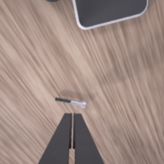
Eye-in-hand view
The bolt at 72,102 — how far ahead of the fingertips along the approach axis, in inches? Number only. 0.8
